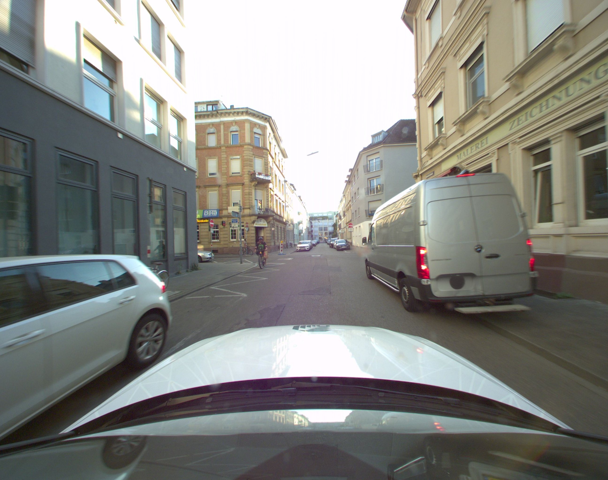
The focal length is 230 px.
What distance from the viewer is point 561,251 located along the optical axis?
512cm

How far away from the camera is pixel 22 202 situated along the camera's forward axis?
212 inches

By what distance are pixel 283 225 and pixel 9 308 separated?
122 ft

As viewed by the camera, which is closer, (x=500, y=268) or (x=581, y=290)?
(x=500, y=268)

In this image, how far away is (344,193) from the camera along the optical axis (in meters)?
49.3

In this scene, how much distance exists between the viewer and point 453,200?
4.05m

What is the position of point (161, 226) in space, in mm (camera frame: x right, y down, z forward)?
(-6270, -520, 9697)

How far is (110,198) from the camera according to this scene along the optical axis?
7.11 m

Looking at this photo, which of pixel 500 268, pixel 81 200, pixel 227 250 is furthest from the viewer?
pixel 227 250

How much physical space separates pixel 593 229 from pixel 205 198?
28.8 meters

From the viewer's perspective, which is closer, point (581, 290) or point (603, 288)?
point (603, 288)

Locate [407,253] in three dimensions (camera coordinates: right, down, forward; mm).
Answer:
(1984, 294, 4535)

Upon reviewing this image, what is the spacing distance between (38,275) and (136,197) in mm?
7446

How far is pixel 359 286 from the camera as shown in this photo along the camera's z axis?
7.11m

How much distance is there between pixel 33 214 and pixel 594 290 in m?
12.0

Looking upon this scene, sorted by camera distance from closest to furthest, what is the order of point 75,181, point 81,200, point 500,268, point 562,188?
point 500,268 → point 562,188 → point 75,181 → point 81,200

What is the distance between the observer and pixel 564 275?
495cm

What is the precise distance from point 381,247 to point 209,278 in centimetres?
697

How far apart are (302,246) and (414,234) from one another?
26976 mm

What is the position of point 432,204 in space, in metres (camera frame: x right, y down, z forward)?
(2.24, -0.60, 4.11)

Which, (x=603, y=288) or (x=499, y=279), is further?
(x=603, y=288)

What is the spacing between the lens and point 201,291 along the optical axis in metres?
7.12

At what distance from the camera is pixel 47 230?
5.45 metres
